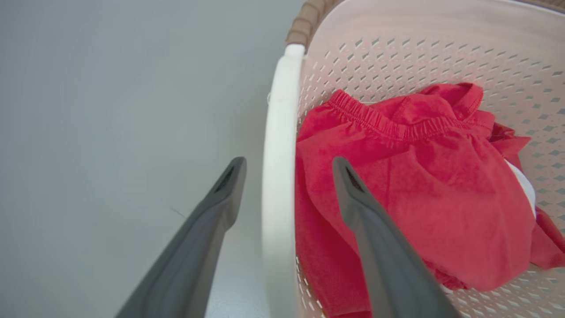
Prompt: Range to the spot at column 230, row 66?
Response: 8.5in

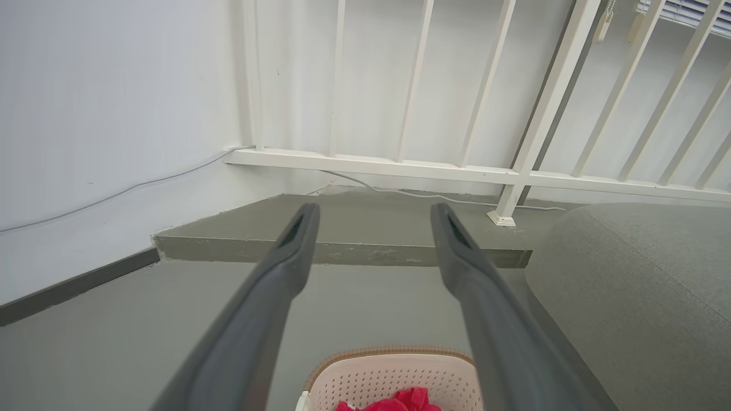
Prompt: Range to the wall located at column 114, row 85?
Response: 19.2in

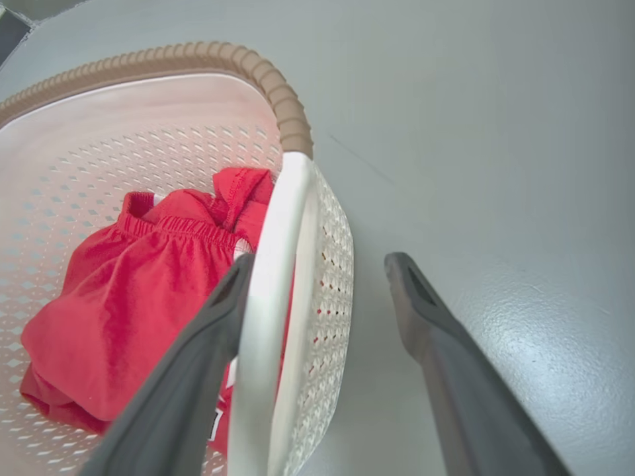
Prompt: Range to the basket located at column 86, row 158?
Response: 8.5in

